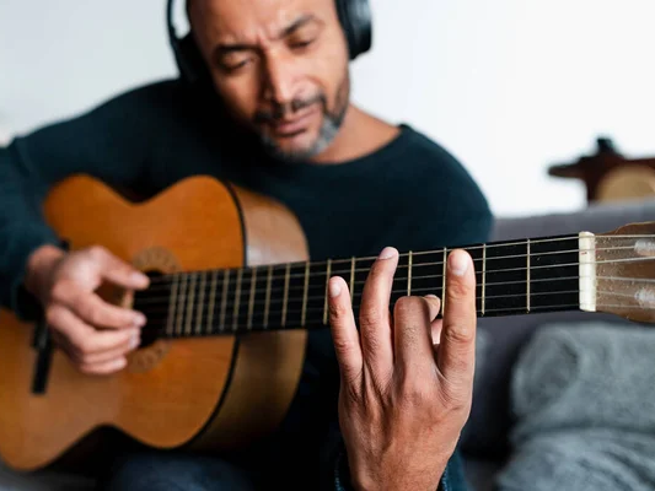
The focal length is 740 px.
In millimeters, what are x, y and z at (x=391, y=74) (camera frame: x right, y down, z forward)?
(147, -396, 1717)

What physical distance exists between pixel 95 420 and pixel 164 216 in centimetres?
32

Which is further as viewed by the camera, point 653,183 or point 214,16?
point 653,183

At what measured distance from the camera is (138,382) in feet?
3.43

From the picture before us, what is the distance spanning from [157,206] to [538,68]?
76 centimetres

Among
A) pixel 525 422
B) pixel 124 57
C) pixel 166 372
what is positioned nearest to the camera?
pixel 166 372

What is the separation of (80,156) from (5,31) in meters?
2.03

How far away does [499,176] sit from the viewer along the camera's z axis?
5.11ft

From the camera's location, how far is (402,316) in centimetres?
67

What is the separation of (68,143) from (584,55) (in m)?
0.96

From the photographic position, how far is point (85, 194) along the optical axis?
4.23 feet

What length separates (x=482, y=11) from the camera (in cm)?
145

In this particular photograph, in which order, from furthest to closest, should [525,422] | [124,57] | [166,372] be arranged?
[124,57]
[525,422]
[166,372]

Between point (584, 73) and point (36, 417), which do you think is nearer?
point (36, 417)

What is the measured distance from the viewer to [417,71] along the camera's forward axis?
166 centimetres

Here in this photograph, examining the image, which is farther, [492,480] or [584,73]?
[584,73]

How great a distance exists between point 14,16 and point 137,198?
2.16 metres

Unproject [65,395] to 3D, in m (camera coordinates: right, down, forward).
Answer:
(-0.41, 0.23, 1.15)

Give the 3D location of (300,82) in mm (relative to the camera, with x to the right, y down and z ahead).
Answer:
(-37, -224, 1023)

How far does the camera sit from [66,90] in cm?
290

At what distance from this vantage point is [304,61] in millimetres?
1025

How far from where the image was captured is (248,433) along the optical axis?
992mm

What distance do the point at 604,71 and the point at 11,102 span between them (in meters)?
2.46
